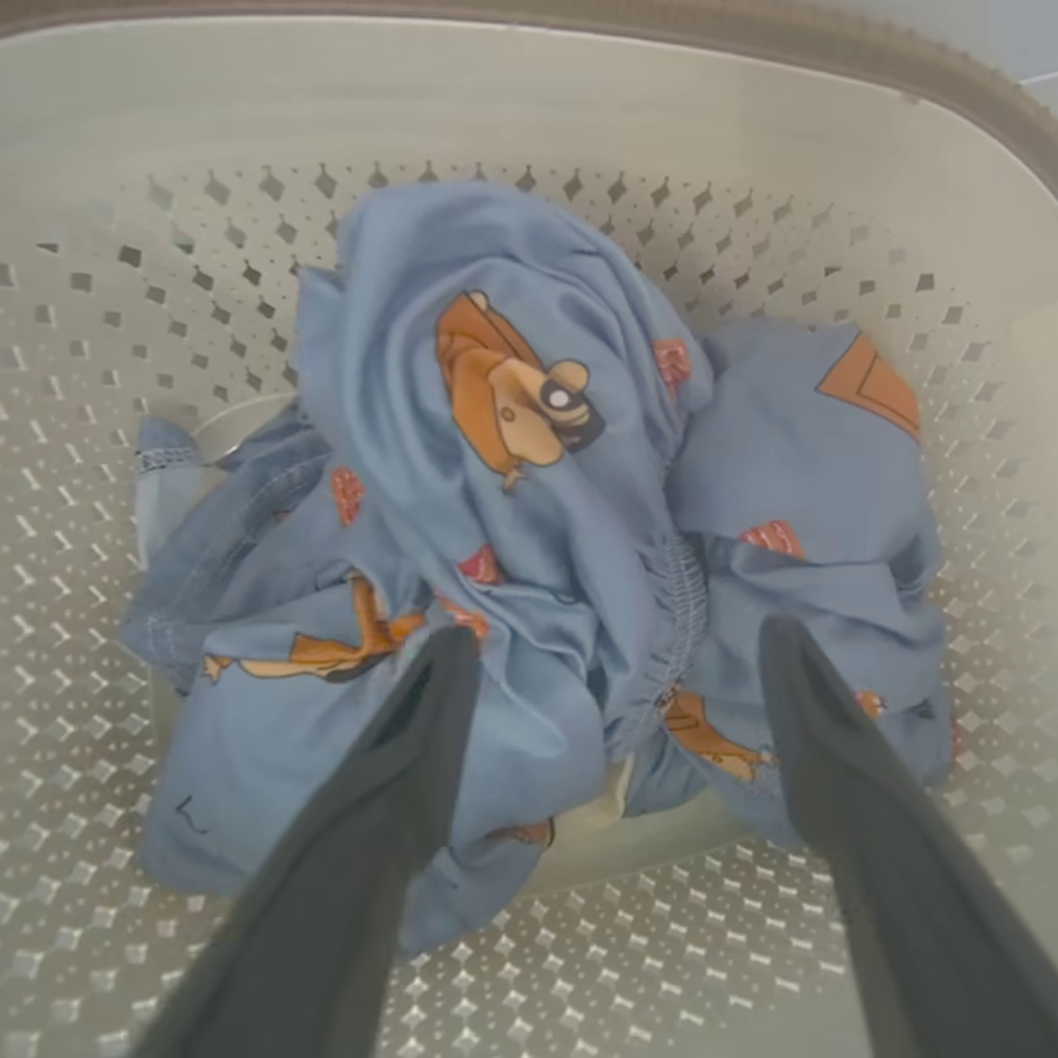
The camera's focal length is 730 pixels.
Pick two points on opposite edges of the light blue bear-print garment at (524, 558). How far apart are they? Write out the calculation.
Real span ~ 21.3 cm
Endpoints: (136, 592), (933, 524)
Span in pixels = sqrt((933 - 136)**2 + (592 - 524)**2) = 800 px
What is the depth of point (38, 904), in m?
0.147
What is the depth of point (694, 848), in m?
0.231
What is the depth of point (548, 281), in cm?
13.5
